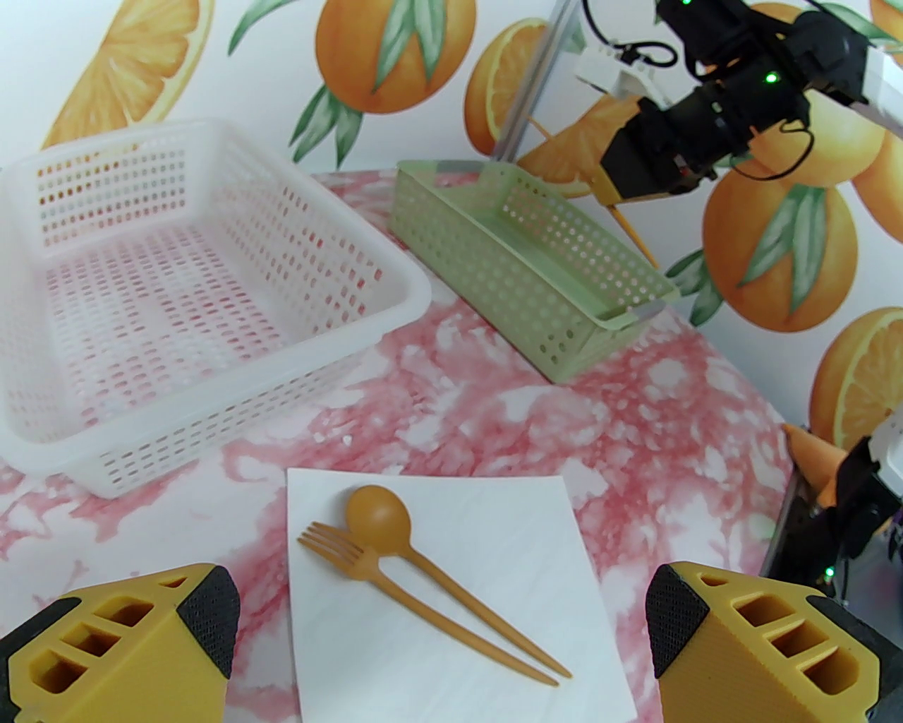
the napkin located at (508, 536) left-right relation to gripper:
right
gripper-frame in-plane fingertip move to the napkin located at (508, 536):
5.7 cm right; 15.6 cm down
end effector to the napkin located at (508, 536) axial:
15.2 cm
